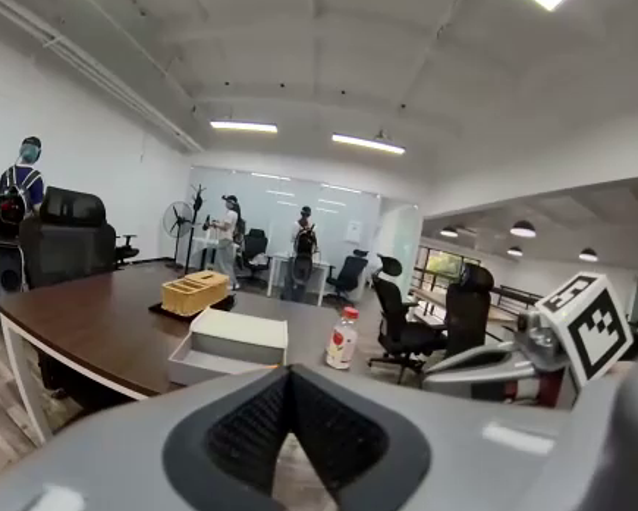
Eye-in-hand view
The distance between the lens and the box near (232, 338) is 0.475 metres.
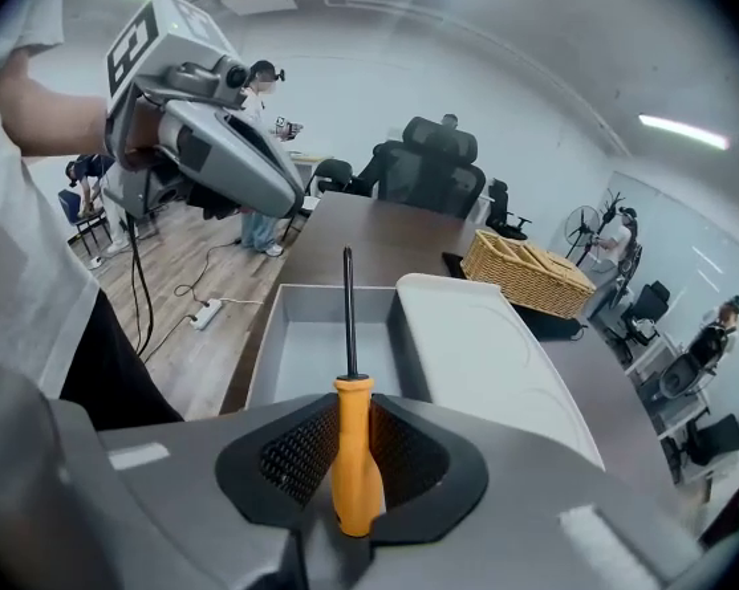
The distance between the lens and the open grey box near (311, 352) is 0.198 metres.
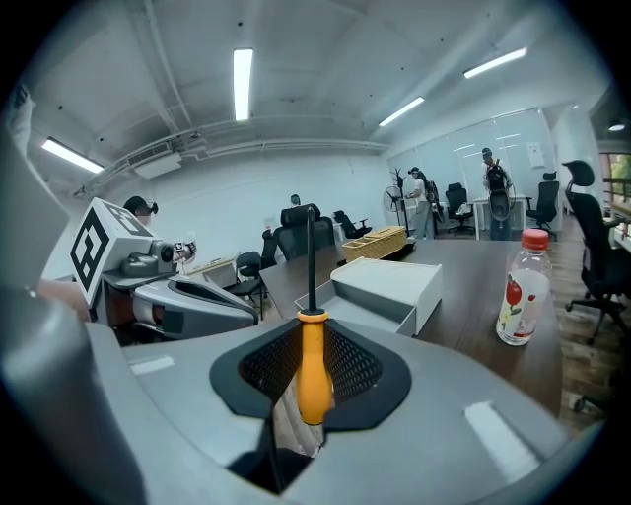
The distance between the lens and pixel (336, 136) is 3.216 metres.
